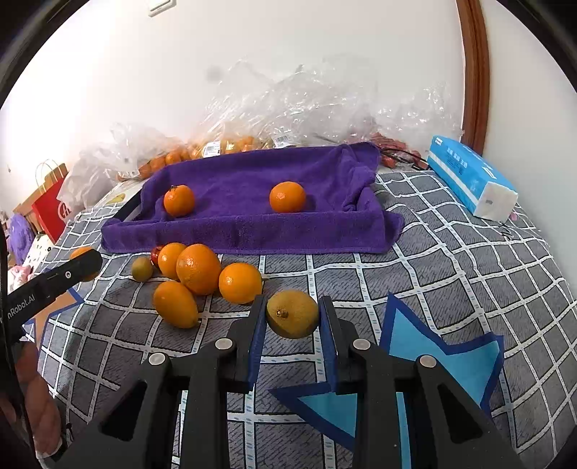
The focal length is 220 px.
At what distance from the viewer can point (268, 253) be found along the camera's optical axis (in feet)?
0.663

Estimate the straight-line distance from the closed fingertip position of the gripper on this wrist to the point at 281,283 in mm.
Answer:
50

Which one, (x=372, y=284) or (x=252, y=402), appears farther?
(x=372, y=284)

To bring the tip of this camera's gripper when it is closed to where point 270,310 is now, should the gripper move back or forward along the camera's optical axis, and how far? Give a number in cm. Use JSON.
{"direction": "back", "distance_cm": 2.9}

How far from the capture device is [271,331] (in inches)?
5.59

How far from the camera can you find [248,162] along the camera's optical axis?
0.347m

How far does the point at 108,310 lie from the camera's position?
0.153m

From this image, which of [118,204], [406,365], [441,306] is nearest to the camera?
[406,365]

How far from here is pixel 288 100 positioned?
36.9 cm

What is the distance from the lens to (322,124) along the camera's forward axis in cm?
35.0

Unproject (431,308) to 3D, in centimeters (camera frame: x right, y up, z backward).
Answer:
(10.4, -4.7, -13.9)

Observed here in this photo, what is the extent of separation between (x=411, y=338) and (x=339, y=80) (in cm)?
35.1

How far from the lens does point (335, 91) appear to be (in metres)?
0.295

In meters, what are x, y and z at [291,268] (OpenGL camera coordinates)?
(-0.001, -0.019, -0.191)

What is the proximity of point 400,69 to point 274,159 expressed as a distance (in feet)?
1.282

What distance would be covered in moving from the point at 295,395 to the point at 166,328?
111 mm

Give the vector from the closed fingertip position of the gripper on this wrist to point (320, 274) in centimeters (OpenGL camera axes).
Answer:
(2.1, 1.3, -5.1)

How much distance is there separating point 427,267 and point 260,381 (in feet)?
0.509

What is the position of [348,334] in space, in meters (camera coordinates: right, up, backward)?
(0.022, -0.035, -0.082)

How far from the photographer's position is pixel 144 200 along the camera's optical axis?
0.279 meters

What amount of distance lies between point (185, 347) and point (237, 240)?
0.341 feet

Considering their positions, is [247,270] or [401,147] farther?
[401,147]

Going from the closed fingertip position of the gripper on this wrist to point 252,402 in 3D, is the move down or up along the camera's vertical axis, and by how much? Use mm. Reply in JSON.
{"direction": "down", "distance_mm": 53}

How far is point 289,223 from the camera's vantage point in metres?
0.187

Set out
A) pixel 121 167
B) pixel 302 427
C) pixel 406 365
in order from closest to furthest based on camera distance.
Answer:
pixel 406 365
pixel 302 427
pixel 121 167

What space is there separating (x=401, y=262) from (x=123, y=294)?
26.8 cm

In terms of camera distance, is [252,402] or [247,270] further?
[247,270]
